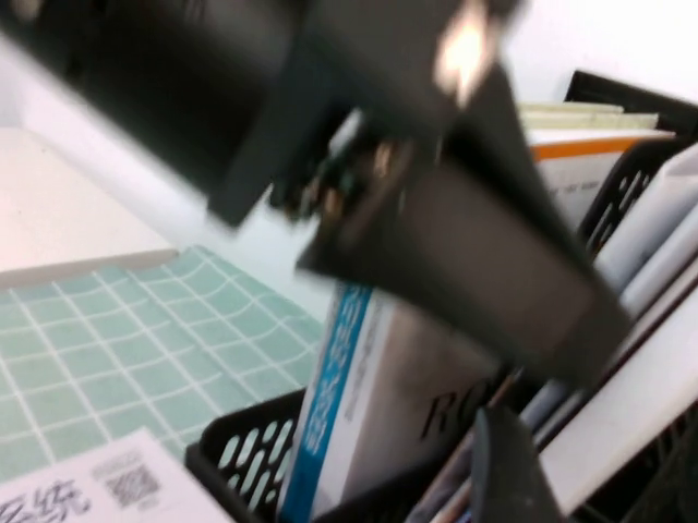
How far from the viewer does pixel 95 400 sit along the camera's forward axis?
1.724 feet

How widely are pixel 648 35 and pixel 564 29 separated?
0.177 ft

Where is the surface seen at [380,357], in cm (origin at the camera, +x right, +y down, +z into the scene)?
(1.7, 3.7, 27.2)

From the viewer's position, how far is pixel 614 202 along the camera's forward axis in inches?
12.66

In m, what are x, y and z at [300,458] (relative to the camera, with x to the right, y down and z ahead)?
(-0.021, 0.100, 0.347)

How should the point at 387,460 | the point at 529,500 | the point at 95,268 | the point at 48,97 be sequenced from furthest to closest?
the point at 48,97 > the point at 95,268 > the point at 387,460 > the point at 529,500

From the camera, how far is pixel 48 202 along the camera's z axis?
0.911 meters

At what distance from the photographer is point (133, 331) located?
2.079 ft

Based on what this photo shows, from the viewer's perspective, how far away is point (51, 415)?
0.500 metres

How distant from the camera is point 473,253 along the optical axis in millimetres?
147

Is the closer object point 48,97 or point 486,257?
point 486,257

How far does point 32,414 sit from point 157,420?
0.299 feet

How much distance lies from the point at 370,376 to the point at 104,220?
700 mm

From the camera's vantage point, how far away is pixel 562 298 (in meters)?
0.159

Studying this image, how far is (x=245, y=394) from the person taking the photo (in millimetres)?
567

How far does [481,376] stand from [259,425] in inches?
4.89

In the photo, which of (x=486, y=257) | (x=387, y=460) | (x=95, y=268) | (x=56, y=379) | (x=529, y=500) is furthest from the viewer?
(x=95, y=268)

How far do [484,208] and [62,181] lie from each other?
0.969 metres

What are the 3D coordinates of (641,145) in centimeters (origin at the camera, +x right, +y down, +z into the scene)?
(14.4, -5.9, 31.8)

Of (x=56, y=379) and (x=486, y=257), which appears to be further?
(x=56, y=379)

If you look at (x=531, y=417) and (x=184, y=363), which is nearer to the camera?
(x=531, y=417)

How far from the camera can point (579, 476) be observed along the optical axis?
19.4 centimetres
